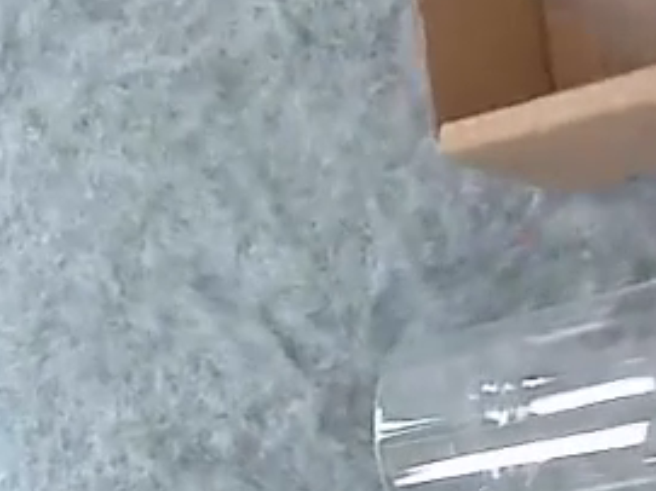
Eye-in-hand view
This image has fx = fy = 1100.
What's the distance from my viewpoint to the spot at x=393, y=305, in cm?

25.2 centimetres or so.

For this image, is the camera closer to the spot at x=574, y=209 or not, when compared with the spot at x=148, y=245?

yes

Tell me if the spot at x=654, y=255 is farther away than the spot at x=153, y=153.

no

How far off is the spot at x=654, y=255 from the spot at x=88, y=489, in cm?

Around 18.4 centimetres, point to point.

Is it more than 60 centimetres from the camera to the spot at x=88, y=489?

no

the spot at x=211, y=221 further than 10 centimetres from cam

yes

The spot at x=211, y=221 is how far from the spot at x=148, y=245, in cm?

That's roughly 2.5 centimetres.

